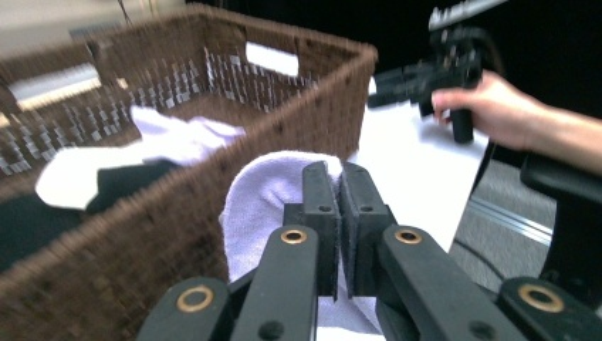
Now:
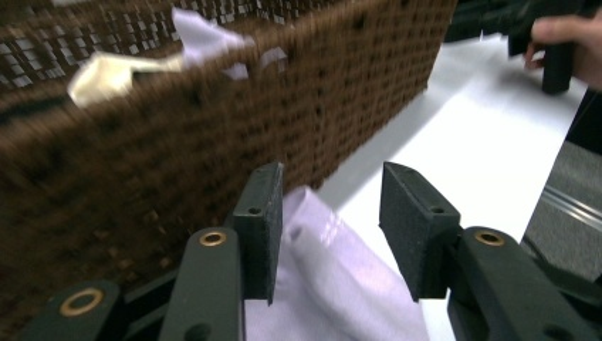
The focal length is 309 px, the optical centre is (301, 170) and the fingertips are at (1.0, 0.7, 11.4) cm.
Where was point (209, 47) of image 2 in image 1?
[165, 135]
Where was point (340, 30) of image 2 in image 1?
[263, 137]
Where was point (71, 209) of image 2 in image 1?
[56, 319]
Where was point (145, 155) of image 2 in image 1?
[112, 266]
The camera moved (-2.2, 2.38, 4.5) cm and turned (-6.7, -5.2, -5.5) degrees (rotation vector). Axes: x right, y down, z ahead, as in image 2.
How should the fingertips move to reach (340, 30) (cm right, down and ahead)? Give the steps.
Match in image 1: (263, 137)
Lens distortion: small
Corrected for the turn = (263, 137) rotated by (6.7, 5.2, 5.5) degrees = (296, 98)
Shift in y = 98 - 30 = 68 px
Pixels from centre = 98 - 170 = -72 px
Depth = (focal length × move down - pixels from centre × move ahead) / shift = (309 × 2.38 - (-72) × 4.5) / 68 = (735.42 - (-324)) / 68 = 1059.42 / 68 = 15.6 cm
Right of the camera = (x - centre x) × depth / focal length = (340 - 301) × 15.6 / 309 = 2.0 cm
Down from the camera = (y - centre y) × depth / focal length = (30 - 170) × 15.6 / 309 = -7.1 cm
Offset = (right, down, depth) - fingertips = (2.0, -7.1, 15.6) - (1.0, 0.7, 11.4) = (1.0, -7.8, 4.2) cm
Between the fingers? no
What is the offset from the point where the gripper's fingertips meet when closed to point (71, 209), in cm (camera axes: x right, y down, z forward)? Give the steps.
Match in image 1: (56, 319)
Lens distortion: small
Corrected for the turn = (56, 319) rotated by (6.7, 5.2, 5.5) degrees = (98, 249)
Shift in y = 249 - 209 = 40 px
Pixels from centre = 249 - 170 = 79 px
Depth = (focal length × move down - pixels from centre × move ahead) / shift = (309 × 2.38 - 79 × 4.5) / 40 = (735.42 - 355.5) / 40 = 379.92 / 40 = 9.5 cm
Right of the camera = (x - centre x) × depth / focal length = (71 - 301) × 9.5 / 309 = -7.1 cm
Down from the camera = (y - centre y) × depth / focal length = (209 - 170) × 9.5 / 309 = 1.2 cm
Offset = (right, down, depth) - fingertips = (-7.1, 1.2, 9.5) - (1.0, 0.7, 11.4) = (-8.1, 0.5, -1.9) cm
Between the fingers? no
